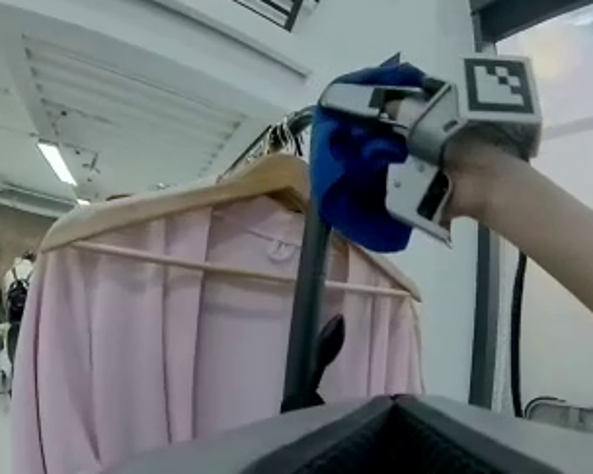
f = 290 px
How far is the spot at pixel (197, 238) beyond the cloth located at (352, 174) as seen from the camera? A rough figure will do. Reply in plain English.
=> The depth of the spot at pixel (197, 238) minus the depth of the cloth located at (352, 174) comes out to 6 cm.
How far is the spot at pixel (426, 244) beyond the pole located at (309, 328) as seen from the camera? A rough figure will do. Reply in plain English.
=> The depth of the spot at pixel (426, 244) minus the depth of the pole located at (309, 328) comes out to 43 cm.
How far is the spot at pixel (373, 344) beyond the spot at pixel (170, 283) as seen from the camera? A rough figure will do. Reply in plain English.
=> The depth of the spot at pixel (373, 344) minus the depth of the spot at pixel (170, 283) comes out to 7 cm.
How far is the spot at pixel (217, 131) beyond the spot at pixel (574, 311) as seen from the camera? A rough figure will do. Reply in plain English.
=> The depth of the spot at pixel (217, 131) minus the depth of the spot at pixel (574, 311) comes out to 207 cm.
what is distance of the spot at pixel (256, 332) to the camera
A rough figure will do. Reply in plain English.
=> The spot at pixel (256, 332) lies at roughly 34 cm from the camera.
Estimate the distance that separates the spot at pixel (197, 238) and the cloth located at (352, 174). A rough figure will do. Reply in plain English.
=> Between the spot at pixel (197, 238) and the cloth located at (352, 174), the distance is 17 cm.
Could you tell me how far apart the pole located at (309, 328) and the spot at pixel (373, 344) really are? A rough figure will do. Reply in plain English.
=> The segment joining the pole located at (309, 328) and the spot at pixel (373, 344) has a length of 18 cm.
